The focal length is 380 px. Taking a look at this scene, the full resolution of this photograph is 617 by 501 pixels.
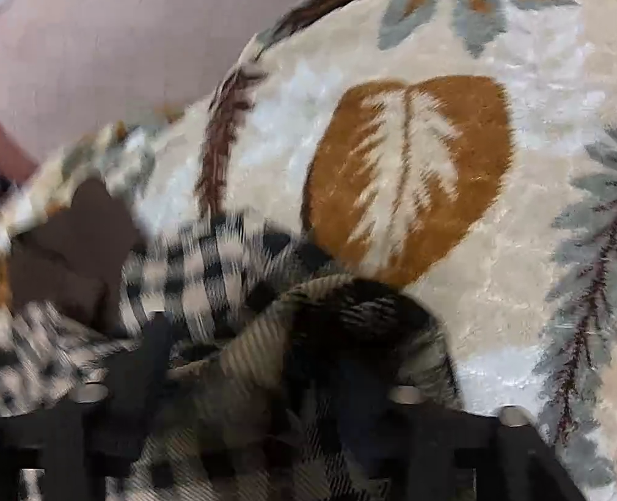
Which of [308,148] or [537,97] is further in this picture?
[308,148]

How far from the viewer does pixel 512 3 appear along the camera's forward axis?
196 millimetres

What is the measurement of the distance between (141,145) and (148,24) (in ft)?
0.382

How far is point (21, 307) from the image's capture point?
24.4 cm

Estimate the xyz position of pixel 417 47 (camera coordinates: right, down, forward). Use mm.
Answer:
(77, -131, 218)

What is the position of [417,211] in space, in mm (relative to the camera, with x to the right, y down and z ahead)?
(54, -18, 179)

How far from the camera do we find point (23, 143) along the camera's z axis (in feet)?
1.031

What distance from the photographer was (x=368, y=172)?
7.84 inches

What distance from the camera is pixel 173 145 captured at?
301mm

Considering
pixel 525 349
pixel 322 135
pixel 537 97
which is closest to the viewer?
pixel 525 349

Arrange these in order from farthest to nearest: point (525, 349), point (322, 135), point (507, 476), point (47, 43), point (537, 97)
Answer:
point (47, 43)
point (322, 135)
point (537, 97)
point (525, 349)
point (507, 476)

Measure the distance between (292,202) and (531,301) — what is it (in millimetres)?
138

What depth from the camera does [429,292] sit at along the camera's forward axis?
0.162 metres

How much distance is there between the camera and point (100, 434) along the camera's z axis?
63 millimetres

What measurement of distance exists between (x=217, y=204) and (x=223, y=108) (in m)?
0.098

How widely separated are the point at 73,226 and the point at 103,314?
0.092 m

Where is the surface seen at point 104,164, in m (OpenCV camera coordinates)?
(-0.193, -0.081, 0.316)

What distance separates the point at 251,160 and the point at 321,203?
0.220 feet

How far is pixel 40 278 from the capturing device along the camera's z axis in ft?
0.807

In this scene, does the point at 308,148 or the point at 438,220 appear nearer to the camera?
the point at 438,220

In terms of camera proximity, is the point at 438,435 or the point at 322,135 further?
the point at 322,135

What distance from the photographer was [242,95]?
27.9 centimetres

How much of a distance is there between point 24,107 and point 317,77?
30.4 cm
